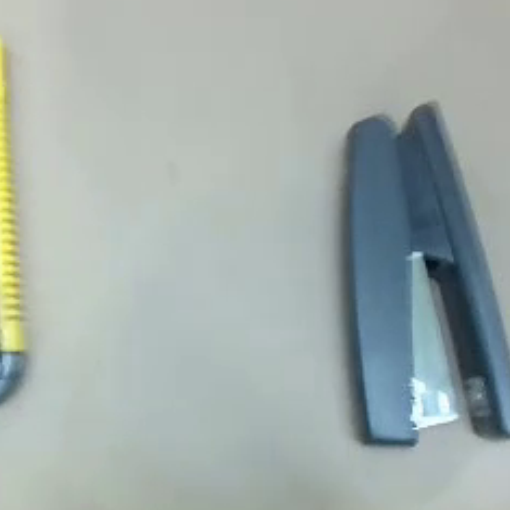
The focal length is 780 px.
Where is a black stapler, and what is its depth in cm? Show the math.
Position in the image: (415, 231)
Opposite edges: (408, 122), (442, 422)
Apparent span = √((442 - 408)² + (422 - 122)²) = 302 px
Physical span ≈ 10.6 cm
Distance from the camera = focal length × physical span / apparent span = 780 × 10.6 / 302 = 27.4 cm
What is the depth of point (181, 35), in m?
0.293
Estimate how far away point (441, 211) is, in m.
0.257
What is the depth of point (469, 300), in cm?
25.3
